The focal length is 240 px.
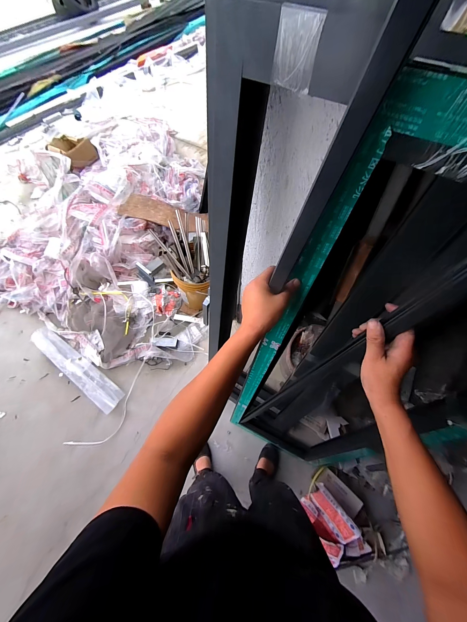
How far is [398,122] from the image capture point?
0.739 ft

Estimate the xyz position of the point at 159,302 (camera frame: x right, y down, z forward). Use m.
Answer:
(-0.520, -0.062, 1.686)

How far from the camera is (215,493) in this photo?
1.911ft

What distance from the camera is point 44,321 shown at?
5.518 feet

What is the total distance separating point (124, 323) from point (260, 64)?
62.35 inches

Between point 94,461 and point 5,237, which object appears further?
point 5,237

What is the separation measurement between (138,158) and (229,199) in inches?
89.21

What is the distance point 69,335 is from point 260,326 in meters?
1.714

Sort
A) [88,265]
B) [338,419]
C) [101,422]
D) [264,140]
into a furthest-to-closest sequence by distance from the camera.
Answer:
1. [88,265]
2. [101,422]
3. [338,419]
4. [264,140]

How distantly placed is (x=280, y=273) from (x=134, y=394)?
1408mm

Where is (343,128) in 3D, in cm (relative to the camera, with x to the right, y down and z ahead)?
(9.7, -16.1, 21.2)

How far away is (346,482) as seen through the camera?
1.204 m

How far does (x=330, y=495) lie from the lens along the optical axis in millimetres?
1110

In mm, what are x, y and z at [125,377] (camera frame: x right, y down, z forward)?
(-667, 414, 1491)

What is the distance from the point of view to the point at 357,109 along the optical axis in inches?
7.91

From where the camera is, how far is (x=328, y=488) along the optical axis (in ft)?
3.853

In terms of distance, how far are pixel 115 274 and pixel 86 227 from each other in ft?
1.322

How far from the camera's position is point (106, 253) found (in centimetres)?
168.9

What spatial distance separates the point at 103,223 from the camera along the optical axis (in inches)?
67.50

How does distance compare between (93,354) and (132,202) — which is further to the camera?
(132,202)

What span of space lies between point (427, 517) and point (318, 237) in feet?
1.236

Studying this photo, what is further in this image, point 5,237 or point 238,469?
point 5,237

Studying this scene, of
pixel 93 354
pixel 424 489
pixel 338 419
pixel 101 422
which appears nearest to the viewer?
pixel 424 489
